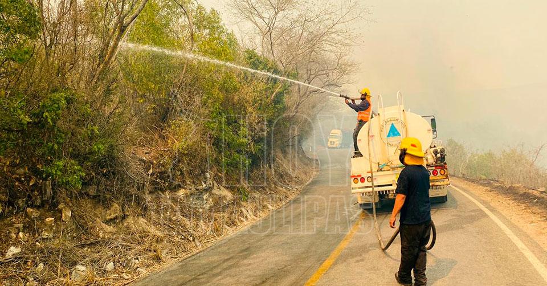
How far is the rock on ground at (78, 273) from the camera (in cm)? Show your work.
Opposite edges: (71, 273), (87, 273)
Actual size ≈ 26.6 cm
Size in the image = 87 - 71 = 16 px
Focal length ≈ 380 px
Distance = focal length · actual size / size in the image = 380 · 26.6 / 16 = 631.8 cm
